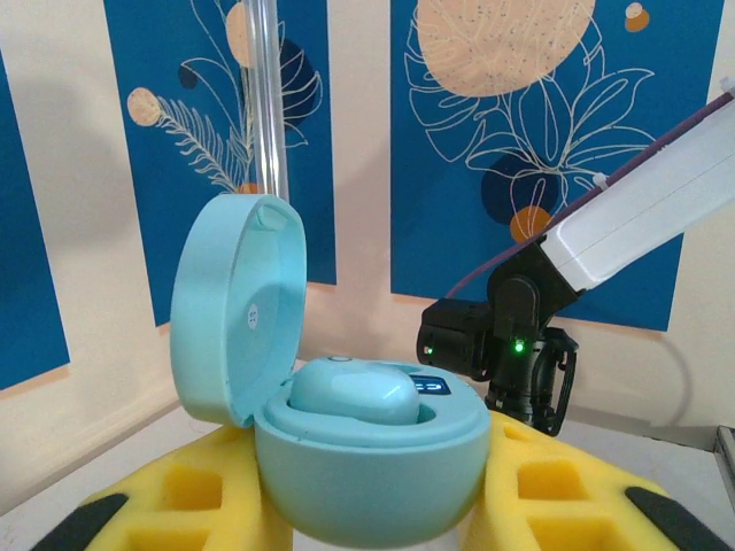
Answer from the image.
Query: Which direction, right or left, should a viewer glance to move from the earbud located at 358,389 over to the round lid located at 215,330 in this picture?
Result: Left
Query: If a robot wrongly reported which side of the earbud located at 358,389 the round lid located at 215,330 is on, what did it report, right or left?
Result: Right
